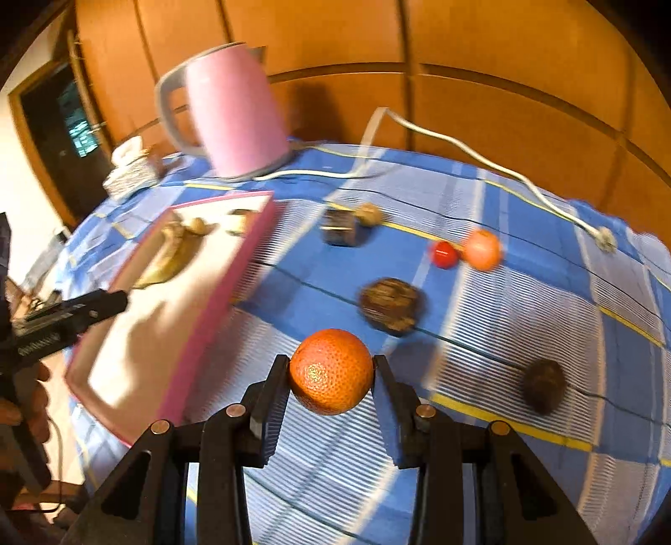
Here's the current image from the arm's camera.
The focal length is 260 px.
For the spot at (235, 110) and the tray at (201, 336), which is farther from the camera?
the spot at (235, 110)

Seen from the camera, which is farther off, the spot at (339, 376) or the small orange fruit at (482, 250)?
the small orange fruit at (482, 250)

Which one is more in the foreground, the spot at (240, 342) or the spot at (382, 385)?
the spot at (382, 385)

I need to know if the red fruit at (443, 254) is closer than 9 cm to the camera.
nope

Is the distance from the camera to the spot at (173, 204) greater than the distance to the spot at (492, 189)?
yep

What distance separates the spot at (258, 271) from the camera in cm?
24.3 cm

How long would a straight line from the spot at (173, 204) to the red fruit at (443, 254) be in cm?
46.1 cm

